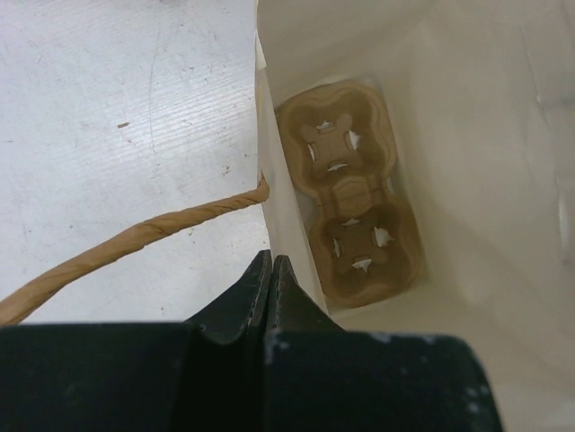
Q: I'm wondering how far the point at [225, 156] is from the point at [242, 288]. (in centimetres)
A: 29.6 centimetres
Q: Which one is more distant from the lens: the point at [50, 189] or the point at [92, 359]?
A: the point at [50, 189]
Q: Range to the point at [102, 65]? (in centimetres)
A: 34.2 centimetres
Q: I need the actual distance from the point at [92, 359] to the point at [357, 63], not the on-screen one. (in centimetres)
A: 21.9 centimetres
